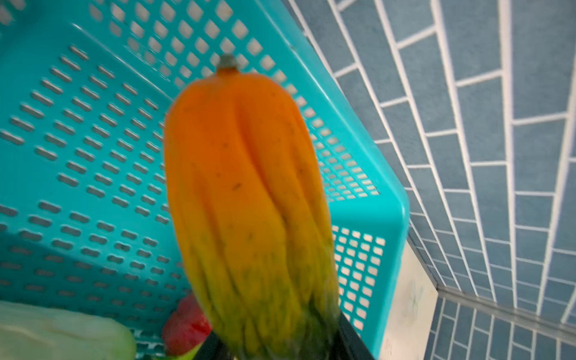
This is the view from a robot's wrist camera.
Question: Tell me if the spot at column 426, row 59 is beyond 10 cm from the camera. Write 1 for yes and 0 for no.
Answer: 1

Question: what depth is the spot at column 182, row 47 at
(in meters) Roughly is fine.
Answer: approx. 0.14 m

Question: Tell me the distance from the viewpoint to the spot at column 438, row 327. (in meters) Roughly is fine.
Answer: approx. 0.70 m

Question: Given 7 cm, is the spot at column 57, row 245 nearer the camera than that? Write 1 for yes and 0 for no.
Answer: 0

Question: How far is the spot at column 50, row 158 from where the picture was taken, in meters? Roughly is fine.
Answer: approx. 0.13 m

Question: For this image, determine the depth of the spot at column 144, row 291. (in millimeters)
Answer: approx. 157 mm

